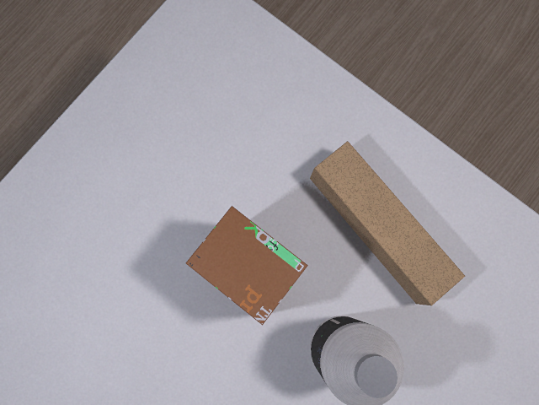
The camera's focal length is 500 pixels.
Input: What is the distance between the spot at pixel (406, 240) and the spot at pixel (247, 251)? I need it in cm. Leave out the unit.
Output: 18.6
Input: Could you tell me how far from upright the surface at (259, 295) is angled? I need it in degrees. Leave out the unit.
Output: 90
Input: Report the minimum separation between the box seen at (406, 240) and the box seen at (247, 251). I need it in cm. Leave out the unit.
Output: 7.9
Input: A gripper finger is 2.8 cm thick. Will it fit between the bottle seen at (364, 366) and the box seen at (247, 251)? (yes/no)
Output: Yes.
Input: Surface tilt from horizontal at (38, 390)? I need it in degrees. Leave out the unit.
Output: 0
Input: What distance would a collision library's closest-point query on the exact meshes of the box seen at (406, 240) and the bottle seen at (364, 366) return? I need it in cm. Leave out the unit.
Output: 6.0
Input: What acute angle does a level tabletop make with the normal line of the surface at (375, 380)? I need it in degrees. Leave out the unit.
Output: 90
